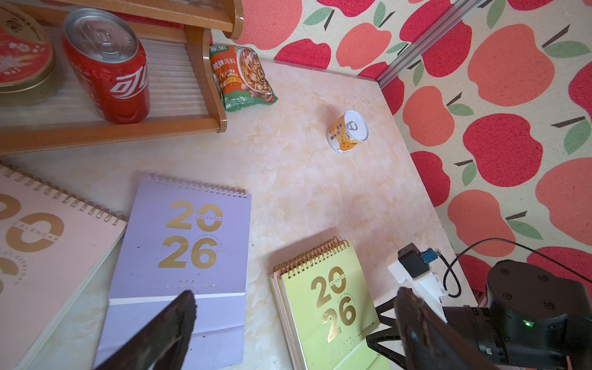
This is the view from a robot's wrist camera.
Would the yellow-green calendar seen at (321, 294) have to move leftward in the image to sit directly above or below the lilac calendar seen at (186, 239)? -> Yes.
An instruction says 'move ___ from the lilac calendar seen at (186, 239) to reach the yellow-green calendar seen at (321, 294)' in the camera's view. Which word would make it wrong, right or left? -> Left.
